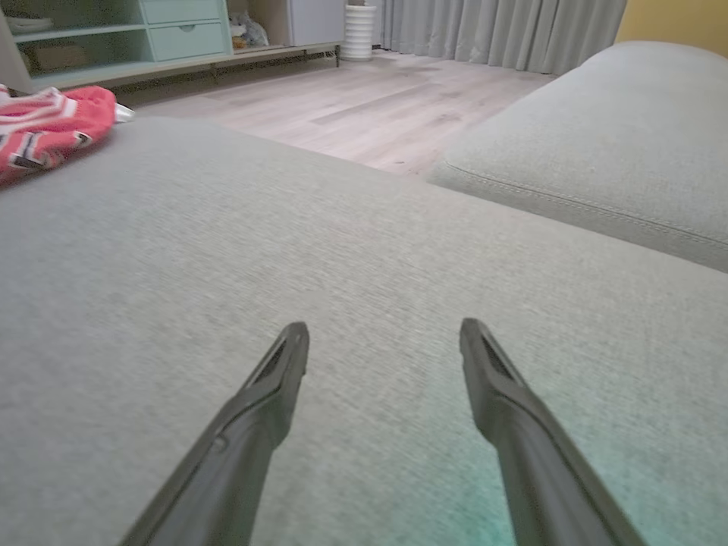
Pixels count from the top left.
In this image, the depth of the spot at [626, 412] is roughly 4.7 inches.
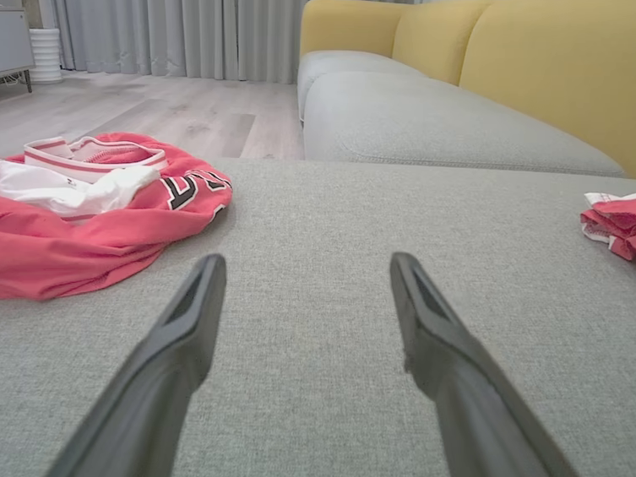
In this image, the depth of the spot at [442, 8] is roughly 76.9 inches.
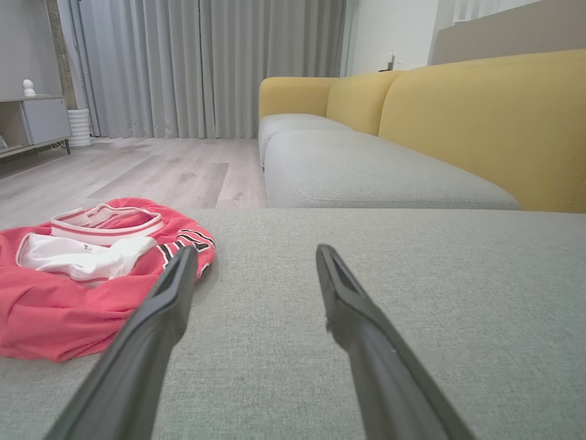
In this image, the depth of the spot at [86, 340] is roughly 7.7 inches.
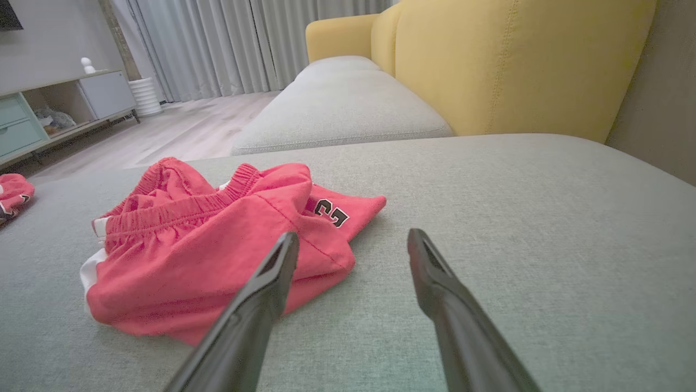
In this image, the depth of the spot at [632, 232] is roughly 8.5 inches.
